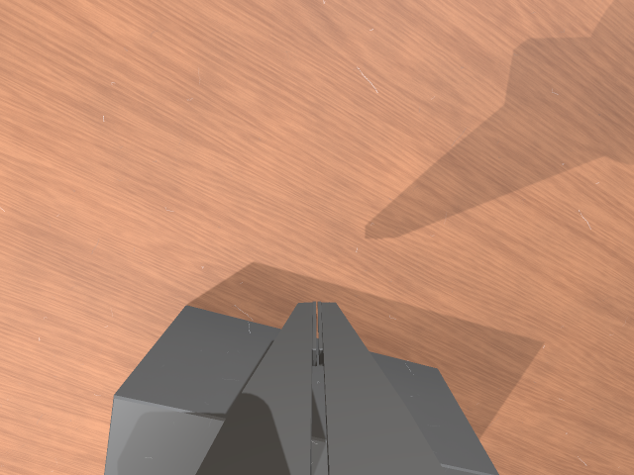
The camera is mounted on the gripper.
[request] Does the camera see pixel column 89, row 408 from a shorter distance than pixel column 496, row 98? (yes/no)
[reply] no
[request] Does the camera see pixel column 110, row 308 from a shorter distance than the box at column 213, row 375? (yes/no)
[reply] no
[request] Does the camera see pixel column 355, row 31 from a shorter distance than pixel column 524, row 419? (yes/no)
[reply] yes
[request] For the log: distance between pixel column 355, row 31 and the box at column 213, row 375? No need to be exact. Answer in a sentence.
[reply] The distance from pixel column 355, row 31 to the box at column 213, row 375 is 19 centimetres.
[request] So is pixel column 416, row 57 further from the camera than 20 centimetres, would you say? (yes/no)
[reply] no
